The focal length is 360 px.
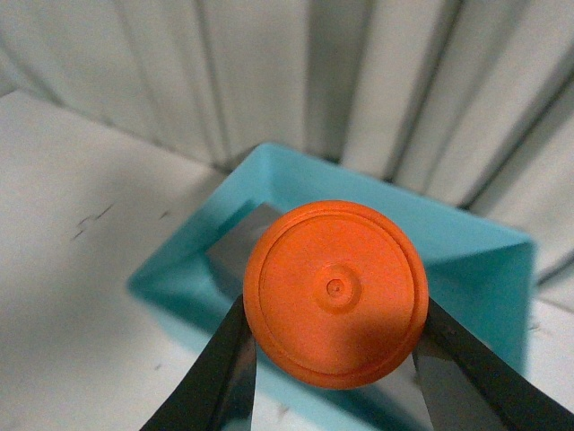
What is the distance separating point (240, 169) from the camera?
388 millimetres

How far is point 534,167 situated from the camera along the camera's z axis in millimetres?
309

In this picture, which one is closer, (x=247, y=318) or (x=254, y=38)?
(x=247, y=318)

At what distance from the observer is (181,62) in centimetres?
43.2

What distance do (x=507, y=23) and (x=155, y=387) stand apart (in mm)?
421

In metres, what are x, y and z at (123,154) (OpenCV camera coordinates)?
(-0.260, -0.103, 0.563)

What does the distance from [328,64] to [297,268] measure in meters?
0.32

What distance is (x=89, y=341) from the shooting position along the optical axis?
1.229 ft

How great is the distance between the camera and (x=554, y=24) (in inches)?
9.01

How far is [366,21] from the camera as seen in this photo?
0.31 meters

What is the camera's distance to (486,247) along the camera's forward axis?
373 mm

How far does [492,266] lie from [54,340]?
18.82 inches

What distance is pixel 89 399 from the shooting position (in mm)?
338

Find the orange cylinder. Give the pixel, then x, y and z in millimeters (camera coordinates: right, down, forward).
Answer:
[334,294], at (11, 18, 86)

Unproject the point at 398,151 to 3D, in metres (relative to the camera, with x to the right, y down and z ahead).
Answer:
(0.117, -0.072, 0.375)

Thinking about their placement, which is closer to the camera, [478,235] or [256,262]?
[256,262]

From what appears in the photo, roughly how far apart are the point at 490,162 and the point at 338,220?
298 millimetres

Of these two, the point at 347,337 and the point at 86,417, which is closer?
the point at 347,337
